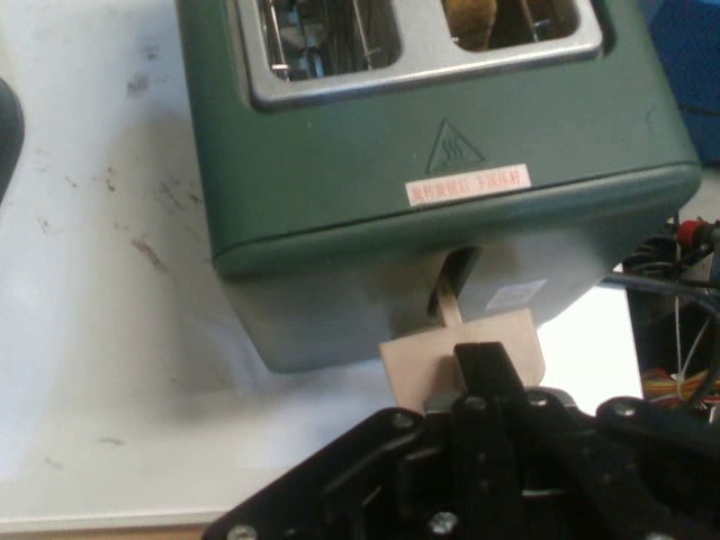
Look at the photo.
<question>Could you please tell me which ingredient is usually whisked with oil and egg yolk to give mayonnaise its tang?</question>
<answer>Vinegar or lemon juice</answer>
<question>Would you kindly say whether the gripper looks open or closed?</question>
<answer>The black gripper looks closed, with its fingertips together.</answer>
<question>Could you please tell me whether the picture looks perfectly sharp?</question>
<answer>No, it looks a little soft and grainy, though the main objects are still easy to make out.</answer>
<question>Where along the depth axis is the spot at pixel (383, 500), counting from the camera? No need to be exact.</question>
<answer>~13cm.</answer>
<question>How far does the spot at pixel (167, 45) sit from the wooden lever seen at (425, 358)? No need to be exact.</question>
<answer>~25cm.</answer>
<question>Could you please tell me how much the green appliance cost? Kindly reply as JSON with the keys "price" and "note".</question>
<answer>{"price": null, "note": "I can't tell the price from the photo."}</answer>
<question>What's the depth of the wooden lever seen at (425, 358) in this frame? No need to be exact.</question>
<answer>~20cm.</answer>
